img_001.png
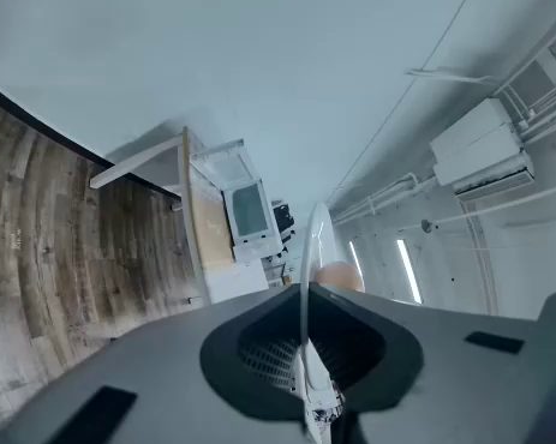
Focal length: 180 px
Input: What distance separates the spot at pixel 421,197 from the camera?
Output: 2714 millimetres
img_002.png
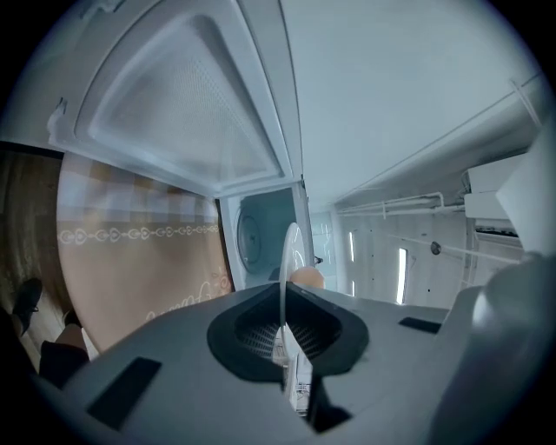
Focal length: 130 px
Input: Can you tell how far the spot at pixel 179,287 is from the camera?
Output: 196 millimetres
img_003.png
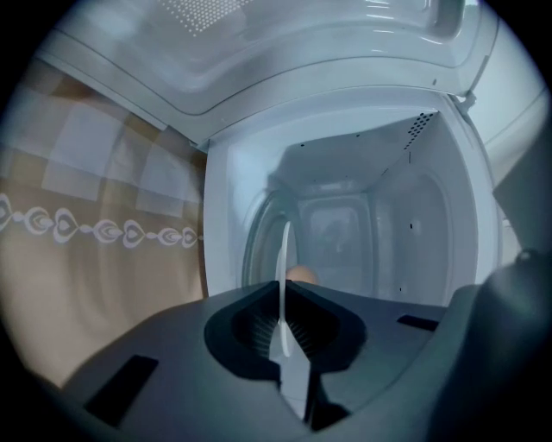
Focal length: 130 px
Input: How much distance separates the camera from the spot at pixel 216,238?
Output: 102 millimetres
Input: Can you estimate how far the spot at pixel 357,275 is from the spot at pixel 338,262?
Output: 58 millimetres
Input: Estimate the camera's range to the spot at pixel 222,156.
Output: 105 millimetres
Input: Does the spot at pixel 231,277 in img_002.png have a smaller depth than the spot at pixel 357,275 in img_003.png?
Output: no
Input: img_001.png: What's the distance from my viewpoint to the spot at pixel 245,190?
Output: 1039 millimetres
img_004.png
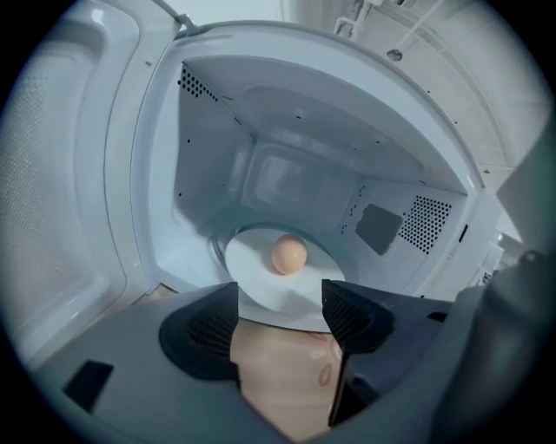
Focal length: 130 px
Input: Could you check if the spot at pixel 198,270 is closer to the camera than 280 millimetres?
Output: yes
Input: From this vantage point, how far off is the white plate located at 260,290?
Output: 130 millimetres
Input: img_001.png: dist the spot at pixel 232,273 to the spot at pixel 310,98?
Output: 1038 millimetres
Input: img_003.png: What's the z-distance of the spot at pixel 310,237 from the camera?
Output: 329 millimetres
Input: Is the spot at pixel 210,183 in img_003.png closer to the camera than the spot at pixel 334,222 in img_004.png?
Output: yes
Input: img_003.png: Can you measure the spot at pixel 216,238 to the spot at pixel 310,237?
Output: 268 millimetres
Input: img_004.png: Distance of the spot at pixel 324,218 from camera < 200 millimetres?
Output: no
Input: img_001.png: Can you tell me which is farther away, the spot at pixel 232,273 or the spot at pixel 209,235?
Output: the spot at pixel 232,273
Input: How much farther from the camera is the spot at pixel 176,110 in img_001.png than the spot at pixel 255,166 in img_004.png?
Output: 410 millimetres
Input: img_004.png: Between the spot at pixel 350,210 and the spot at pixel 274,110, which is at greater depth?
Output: the spot at pixel 350,210
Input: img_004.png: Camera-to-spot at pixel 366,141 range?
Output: 140 millimetres
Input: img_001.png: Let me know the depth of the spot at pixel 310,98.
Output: 854 millimetres
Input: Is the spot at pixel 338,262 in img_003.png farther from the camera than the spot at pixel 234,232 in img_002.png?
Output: no
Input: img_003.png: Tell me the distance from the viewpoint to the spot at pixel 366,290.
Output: 259 millimetres
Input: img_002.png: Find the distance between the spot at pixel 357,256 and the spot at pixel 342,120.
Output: 5390 millimetres
